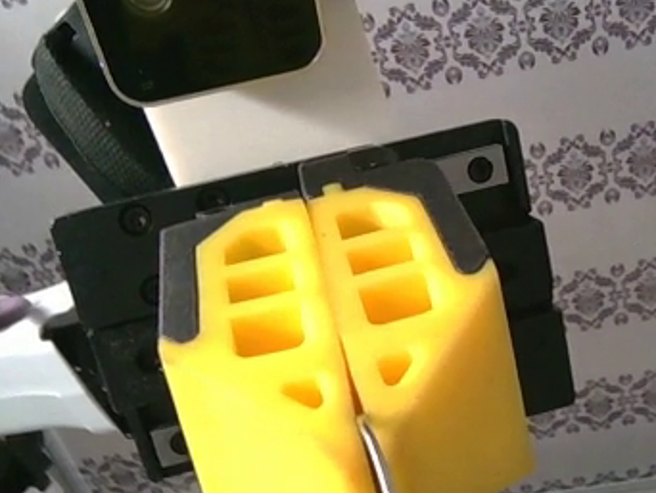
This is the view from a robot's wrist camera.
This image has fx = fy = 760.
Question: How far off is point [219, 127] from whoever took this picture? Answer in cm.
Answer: About 18.2 centimeters from the camera.

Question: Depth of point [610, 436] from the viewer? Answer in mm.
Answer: 784 millimeters.

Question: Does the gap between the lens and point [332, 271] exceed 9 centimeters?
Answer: yep

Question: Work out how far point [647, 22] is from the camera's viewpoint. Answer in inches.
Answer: 22.9 inches, roughly.

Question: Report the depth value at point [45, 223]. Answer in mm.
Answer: 719 millimeters, roughly.

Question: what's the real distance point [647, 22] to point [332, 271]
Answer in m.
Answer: Just about 0.558 meters.

